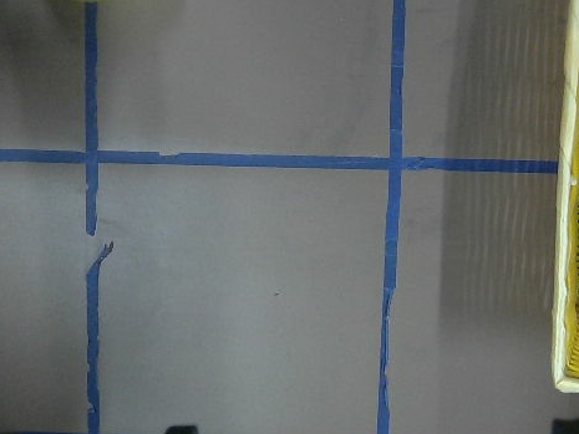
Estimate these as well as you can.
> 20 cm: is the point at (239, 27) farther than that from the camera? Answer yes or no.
yes
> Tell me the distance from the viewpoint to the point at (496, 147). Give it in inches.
18 in
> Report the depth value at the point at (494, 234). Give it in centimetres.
46 cm
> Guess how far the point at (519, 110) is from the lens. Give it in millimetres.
453 mm
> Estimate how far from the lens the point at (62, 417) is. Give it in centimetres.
51 cm
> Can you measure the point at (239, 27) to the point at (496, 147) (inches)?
9 in
